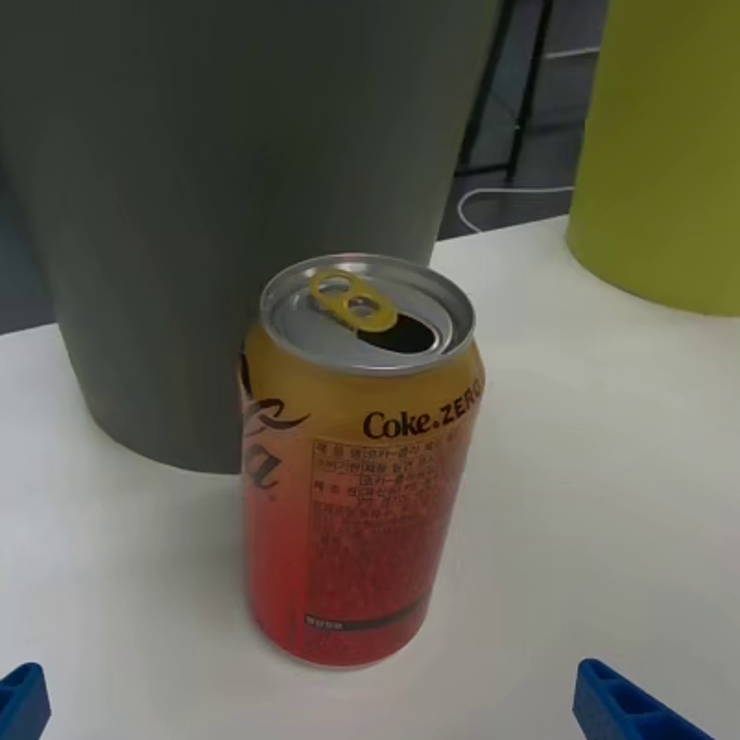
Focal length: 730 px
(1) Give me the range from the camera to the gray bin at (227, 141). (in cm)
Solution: 21.2
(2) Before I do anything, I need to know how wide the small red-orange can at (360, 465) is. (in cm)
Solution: 6.2
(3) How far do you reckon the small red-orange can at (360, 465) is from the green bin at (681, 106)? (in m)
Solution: 0.320
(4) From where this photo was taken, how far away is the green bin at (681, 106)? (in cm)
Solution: 37.0
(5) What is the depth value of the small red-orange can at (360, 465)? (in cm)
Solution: 18.1
